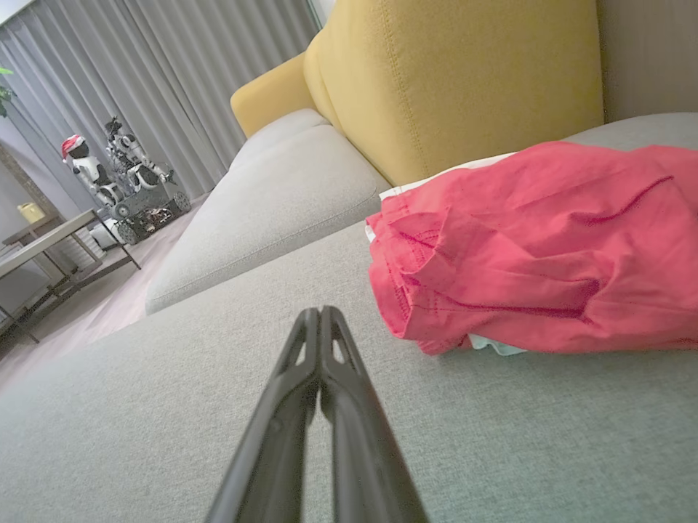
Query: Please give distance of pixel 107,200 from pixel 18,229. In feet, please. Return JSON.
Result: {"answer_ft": 2.5}
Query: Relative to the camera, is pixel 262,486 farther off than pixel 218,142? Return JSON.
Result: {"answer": false}
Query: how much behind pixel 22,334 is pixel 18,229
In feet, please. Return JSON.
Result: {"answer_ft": 1.7}
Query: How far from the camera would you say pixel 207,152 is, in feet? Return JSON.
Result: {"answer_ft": 11.9}
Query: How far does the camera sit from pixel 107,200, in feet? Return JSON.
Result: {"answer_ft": 10.6}
